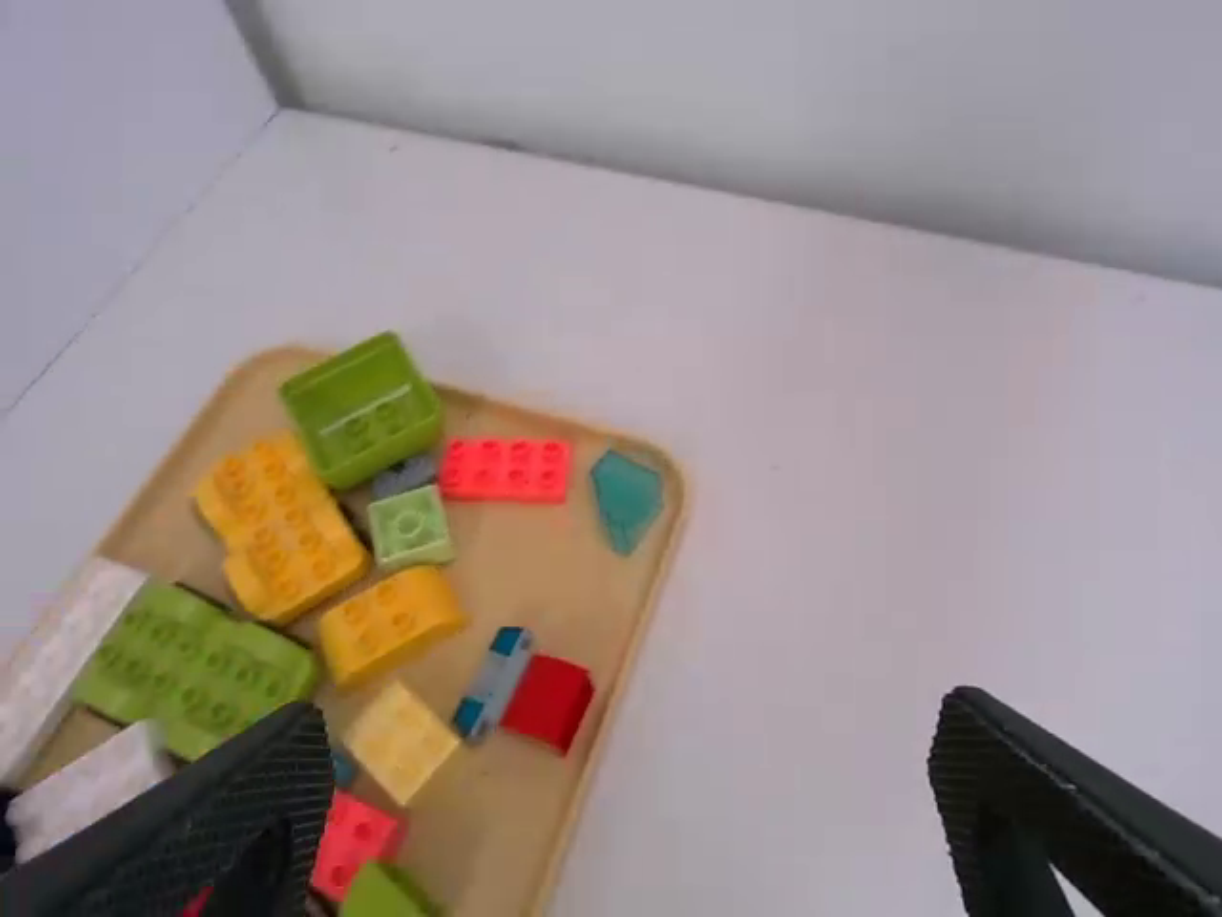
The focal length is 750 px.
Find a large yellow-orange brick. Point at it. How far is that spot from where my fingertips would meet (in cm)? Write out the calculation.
Where the fingertips would meet: pixel (631, 736), depth ~ 9.5 cm
Large yellow-orange brick: pixel (289, 533), depth ~ 34.9 cm
Forward = object depth - fingertip depth = 34.9 - 9.5 = 25.4 cm
Right of the fingertips ~ -15.9 cm
Down from the fingertips ~ -0.2 cm
Total distance = sqrt(forward**2 + right**2 + down**2) = sqrt(25.4**2 + (-15.9)**2 + (-0.2)**2) = 30.0 cm
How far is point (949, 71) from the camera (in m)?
0.386
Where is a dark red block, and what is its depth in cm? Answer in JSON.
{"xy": [548, 702], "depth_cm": 29.7}
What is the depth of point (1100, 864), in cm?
6.3
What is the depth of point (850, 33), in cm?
38.8
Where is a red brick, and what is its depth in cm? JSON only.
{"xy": [506, 469], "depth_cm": 37.3}
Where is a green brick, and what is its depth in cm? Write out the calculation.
Pixel: (365, 409)
Edge pixels: (303, 442), (427, 378)
Span in pixels = sqrt((427 - 303)**2 + (442 - 378)**2) = 140 px
Physical span ~ 6.9 cm
Distance from the camera = focal length * physical span / span in pixels = 750 * 6.9 / 140 = 37.0 cm
